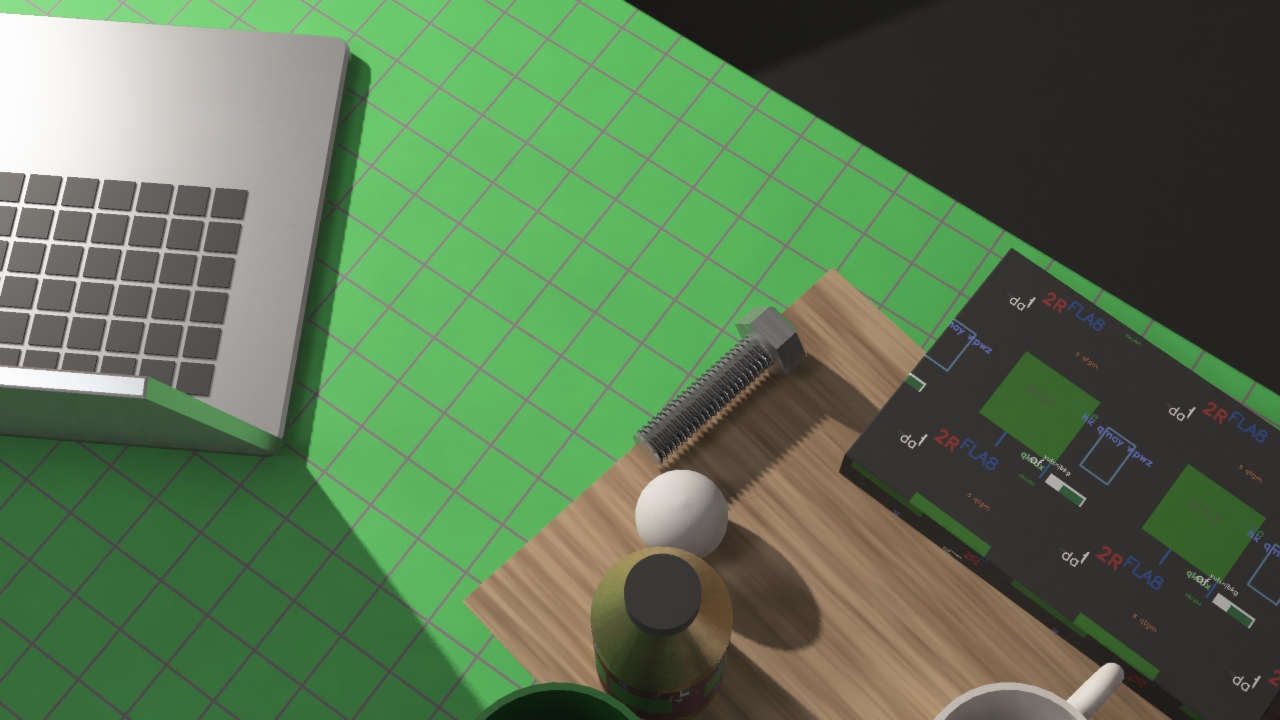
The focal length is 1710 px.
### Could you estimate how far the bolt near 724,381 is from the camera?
Maybe 81.1 cm.

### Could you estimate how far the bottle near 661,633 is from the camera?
Maybe 66.3 cm.

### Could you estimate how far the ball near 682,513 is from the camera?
Maybe 76.7 cm.

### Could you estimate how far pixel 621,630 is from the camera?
Maybe 68.0 cm.

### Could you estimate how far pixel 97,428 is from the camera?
Maybe 74.8 cm.

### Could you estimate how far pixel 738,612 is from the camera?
Maybe 79.4 cm.

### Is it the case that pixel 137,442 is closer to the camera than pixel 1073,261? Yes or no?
yes

